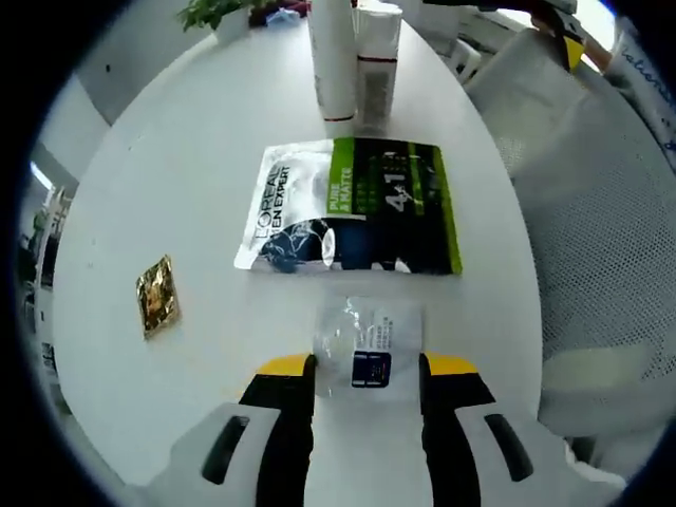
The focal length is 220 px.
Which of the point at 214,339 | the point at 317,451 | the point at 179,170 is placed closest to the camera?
the point at 317,451

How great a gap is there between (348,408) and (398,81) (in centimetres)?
34.3

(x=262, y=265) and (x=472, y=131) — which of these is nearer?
(x=262, y=265)

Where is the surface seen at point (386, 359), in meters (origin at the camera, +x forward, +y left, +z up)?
(0.120, -0.015, -0.057)

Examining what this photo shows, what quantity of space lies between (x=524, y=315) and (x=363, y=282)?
0.13 meters

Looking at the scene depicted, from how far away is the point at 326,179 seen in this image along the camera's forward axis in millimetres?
163

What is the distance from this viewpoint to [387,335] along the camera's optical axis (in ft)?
0.41

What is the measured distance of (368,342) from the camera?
12.4 cm

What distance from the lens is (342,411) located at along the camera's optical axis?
12.0 centimetres

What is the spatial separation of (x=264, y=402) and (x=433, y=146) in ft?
0.71

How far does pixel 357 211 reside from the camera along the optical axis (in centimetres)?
15.5

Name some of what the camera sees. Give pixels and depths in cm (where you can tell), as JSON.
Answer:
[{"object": "small clear sachet", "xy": [367, 343]}, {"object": "gold packet", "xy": [157, 295]}, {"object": "white table", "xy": [201, 180], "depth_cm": 17.1}]

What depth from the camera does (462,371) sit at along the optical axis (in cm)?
8.1

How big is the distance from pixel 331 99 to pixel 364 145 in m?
0.05

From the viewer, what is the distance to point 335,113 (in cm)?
14.1

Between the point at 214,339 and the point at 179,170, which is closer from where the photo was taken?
the point at 214,339

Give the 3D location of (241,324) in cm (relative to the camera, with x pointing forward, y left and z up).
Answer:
(13.5, 8.2, -4.4)

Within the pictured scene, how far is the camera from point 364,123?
0.530ft
